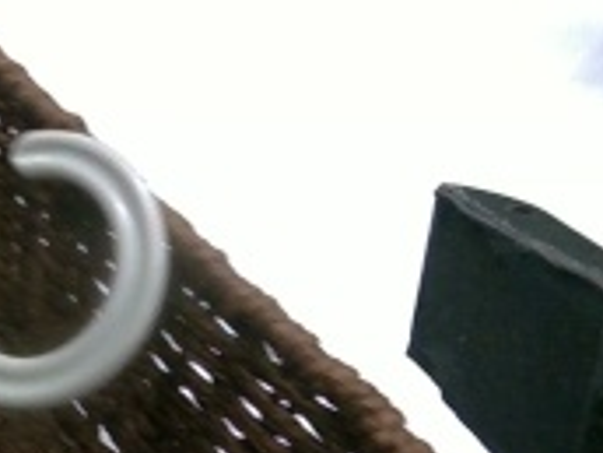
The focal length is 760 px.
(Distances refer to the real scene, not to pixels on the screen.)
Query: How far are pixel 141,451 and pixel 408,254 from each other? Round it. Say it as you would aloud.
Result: Seven inches
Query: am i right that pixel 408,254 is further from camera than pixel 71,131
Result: Yes
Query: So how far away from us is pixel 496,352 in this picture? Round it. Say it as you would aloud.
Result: Four inches
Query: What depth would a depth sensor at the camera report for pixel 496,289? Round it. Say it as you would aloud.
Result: Four inches
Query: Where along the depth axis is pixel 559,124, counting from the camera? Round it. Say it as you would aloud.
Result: Nineteen inches
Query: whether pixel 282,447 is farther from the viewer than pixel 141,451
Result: No
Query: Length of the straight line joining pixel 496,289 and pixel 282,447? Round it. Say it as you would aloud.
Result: Four inches
